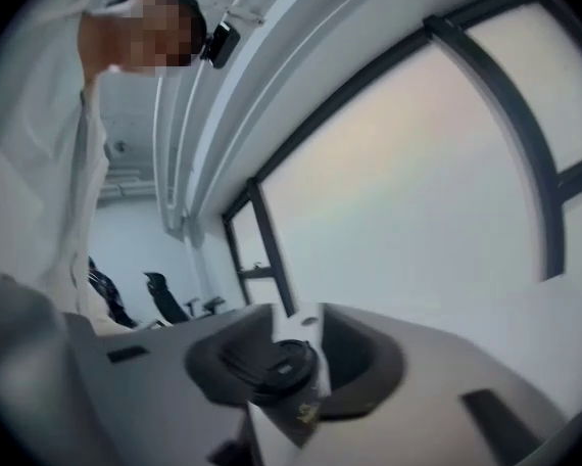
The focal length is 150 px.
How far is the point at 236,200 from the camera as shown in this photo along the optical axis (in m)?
1.73

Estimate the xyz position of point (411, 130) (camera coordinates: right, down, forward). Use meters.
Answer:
(0.550, -0.470, 0.509)

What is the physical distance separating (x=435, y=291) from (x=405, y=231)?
33.1cm

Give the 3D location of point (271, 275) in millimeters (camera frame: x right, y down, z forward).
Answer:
(-194, 411, 1460)

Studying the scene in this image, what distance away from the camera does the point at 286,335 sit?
0.49 metres

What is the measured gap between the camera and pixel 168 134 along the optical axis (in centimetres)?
82.4

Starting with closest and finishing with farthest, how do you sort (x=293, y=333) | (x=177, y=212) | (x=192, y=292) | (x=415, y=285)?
(x=293, y=333) → (x=415, y=285) → (x=177, y=212) → (x=192, y=292)

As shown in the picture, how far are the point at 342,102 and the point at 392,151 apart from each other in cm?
42.3

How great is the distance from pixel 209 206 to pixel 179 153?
784 mm

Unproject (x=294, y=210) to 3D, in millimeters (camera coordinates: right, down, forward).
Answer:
(27, -173, 1144)

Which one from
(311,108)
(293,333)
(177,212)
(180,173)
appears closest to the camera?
(293,333)

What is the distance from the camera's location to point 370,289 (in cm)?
79.5

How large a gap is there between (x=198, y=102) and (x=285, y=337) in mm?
1273

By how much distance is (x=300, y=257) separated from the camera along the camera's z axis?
3.854ft

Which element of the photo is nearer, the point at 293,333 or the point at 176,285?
the point at 293,333

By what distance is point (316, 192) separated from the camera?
38.48 inches

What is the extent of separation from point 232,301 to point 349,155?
2026 millimetres

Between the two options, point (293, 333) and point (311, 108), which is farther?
point (311, 108)

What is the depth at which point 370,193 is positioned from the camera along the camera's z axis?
2.377ft

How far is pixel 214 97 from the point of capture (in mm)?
678

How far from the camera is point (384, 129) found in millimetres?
599

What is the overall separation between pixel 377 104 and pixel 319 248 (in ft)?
3.02
